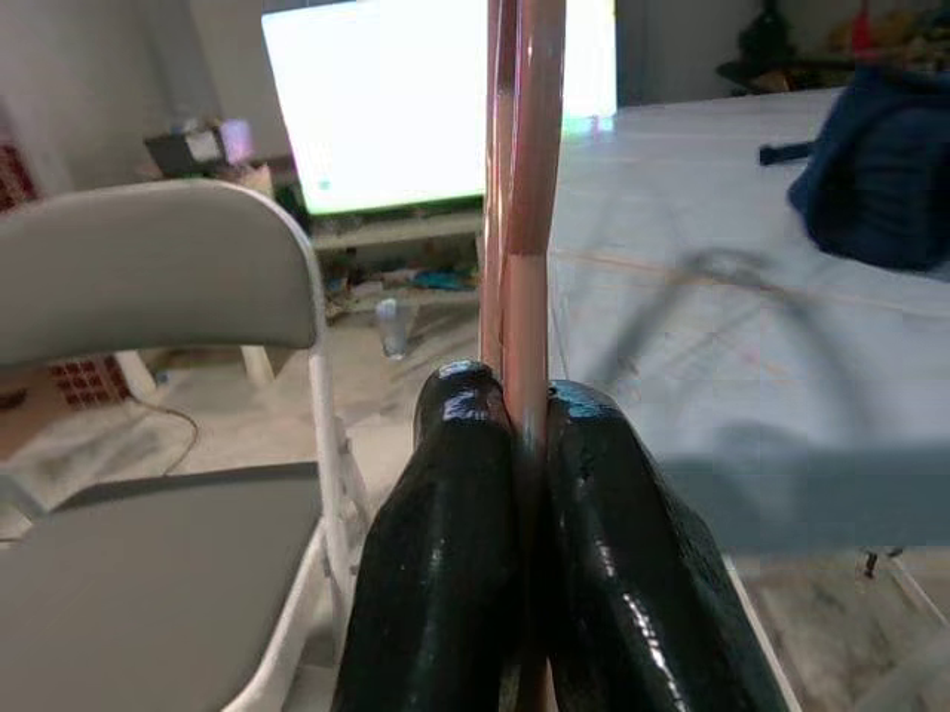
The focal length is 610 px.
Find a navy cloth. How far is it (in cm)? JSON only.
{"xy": [872, 192], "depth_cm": 27.1}
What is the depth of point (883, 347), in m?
0.226
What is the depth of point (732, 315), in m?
0.261
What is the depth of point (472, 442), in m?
0.070
